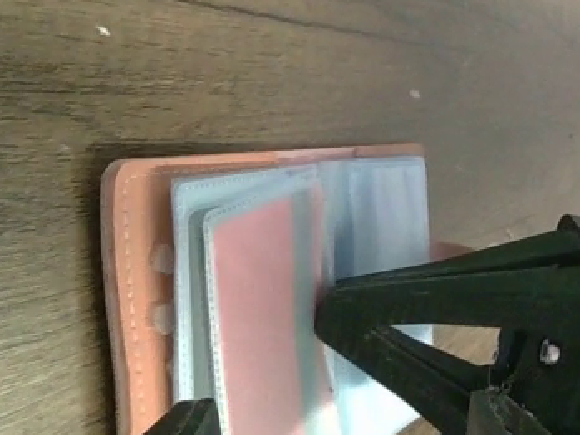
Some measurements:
**Question:** Check the photo: how much farther is the surface at (462, 146) than the surface at (78, 278)?
1. 30 mm
2. 54 mm
3. 174 mm
4. 97 mm
**Answer:** 3. 174 mm

**Question:** Tell me the distance between the surface at (78, 278) and the surface at (574, 211).
1. 496 mm
2. 343 mm
3. 237 mm
**Answer:** 1. 496 mm

**Question:** How far does the surface at (93, 52) lie from the point of view of this shot?
1. 130 mm
2. 623 mm
3. 60 mm
4. 285 mm
**Answer:** 1. 130 mm

**Question:** The surface at (574, 211) or the surface at (309, 133): which one is farther away from the camera?
1. the surface at (574, 211)
2. the surface at (309, 133)
**Answer:** 1. the surface at (574, 211)

**Question:** Length of the straight line joining the surface at (431, 376) and the surface at (93, 52)?
1. 241 mm
2. 123 mm
**Answer:** 2. 123 mm

**Question:** Let me check the distance from the surface at (309, 133) to the surface at (462, 146).
1. 281 mm
2. 133 mm
**Answer:** 2. 133 mm

